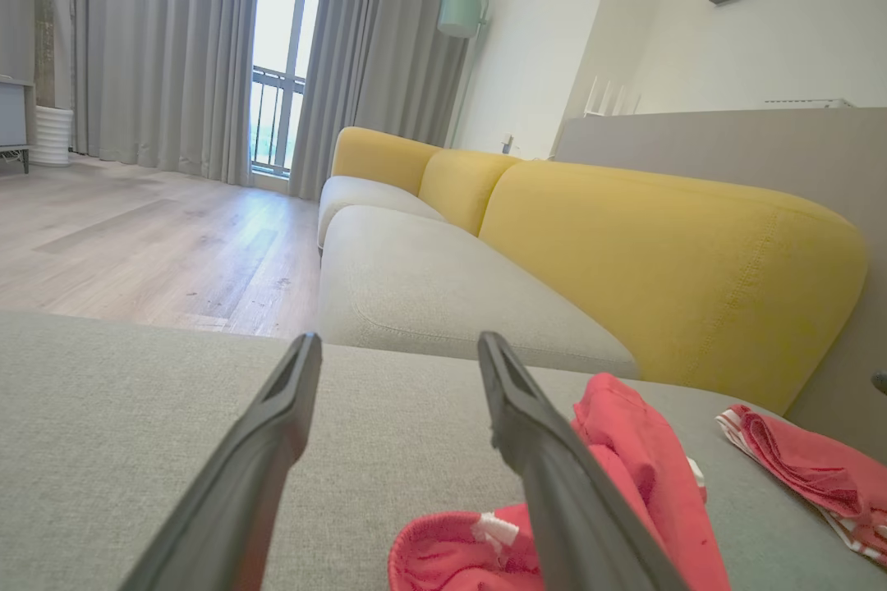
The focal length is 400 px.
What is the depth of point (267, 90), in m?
3.36
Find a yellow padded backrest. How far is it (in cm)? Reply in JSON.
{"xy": [712, 268], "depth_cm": 68.2}
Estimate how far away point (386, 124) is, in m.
3.41
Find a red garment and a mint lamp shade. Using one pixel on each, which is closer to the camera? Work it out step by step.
Red garment: pixel (460, 551), depth ≈ 18.8 cm
Mint lamp shade: pixel (457, 21), depth ≈ 275.1 cm
Comparison: 18.8 < 275.1
Closer to the camera: red garment
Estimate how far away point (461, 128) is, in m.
3.14
